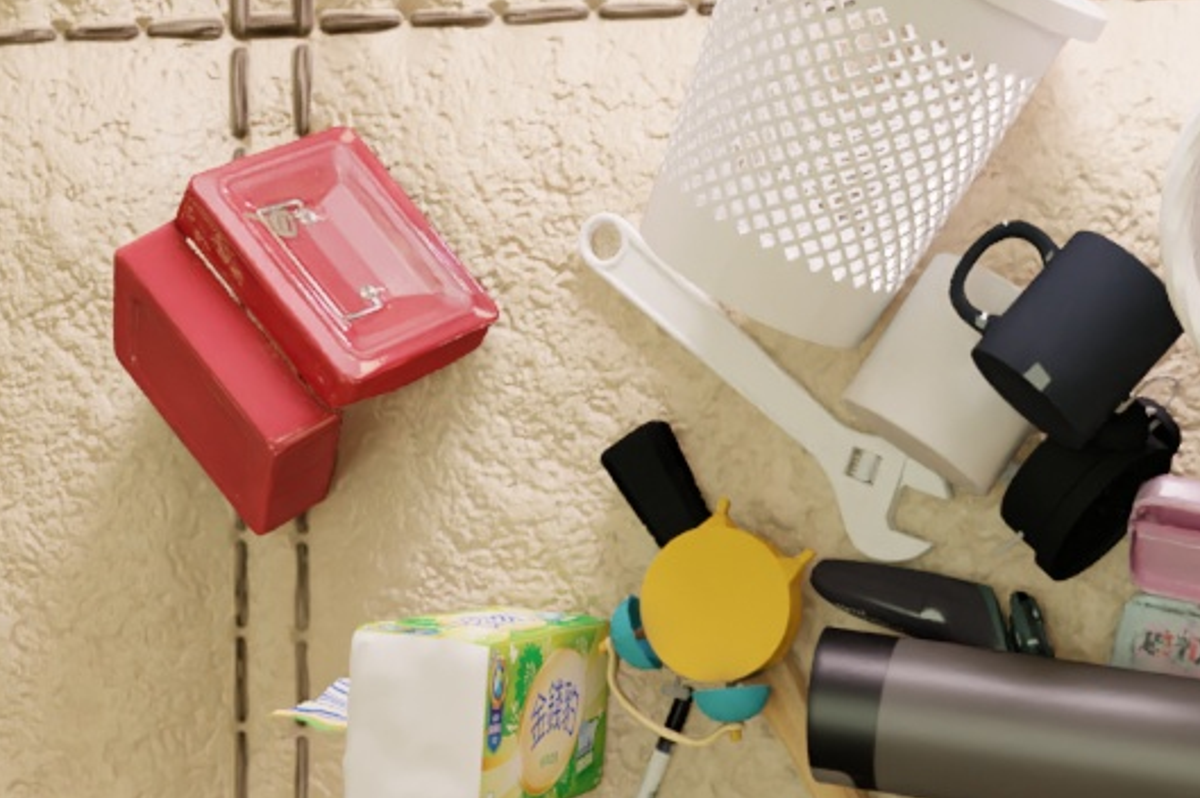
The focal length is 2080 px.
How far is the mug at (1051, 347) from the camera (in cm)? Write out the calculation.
Endpoints: (967, 248), (1131, 398)
Physical size ≈ 10.7 cm
Size in pixels = √((1131 - 967)² + (398 - 248)²) = 222 px
Distance from the camera = focal length · physical size / size in pixels = 2080 · 10.7 / 222 = 100.3 cm
